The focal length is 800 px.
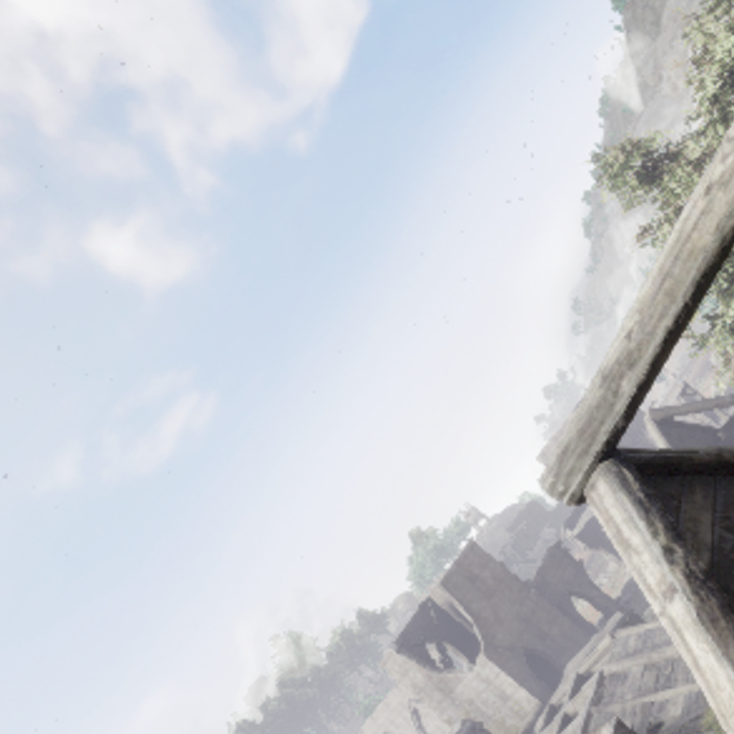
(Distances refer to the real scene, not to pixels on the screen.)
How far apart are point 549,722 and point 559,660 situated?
11.2 m

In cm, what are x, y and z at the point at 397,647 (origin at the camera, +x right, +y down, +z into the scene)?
(233, 1528, 4669)

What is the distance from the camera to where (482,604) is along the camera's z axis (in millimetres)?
45511

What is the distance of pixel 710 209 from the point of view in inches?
211

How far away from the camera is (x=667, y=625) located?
503 cm

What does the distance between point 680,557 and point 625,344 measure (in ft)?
5.42

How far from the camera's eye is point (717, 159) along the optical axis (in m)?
5.33

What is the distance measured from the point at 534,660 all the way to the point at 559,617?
13.2 feet

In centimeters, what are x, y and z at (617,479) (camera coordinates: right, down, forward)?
(200, 87, 609)

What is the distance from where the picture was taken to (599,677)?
30.3 metres

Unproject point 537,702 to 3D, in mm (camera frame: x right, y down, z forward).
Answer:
(9330, 17254, 42522)

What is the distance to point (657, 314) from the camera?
5.77 m

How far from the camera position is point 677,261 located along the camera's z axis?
5.60m

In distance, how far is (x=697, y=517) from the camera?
6239 millimetres

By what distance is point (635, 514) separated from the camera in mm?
5708
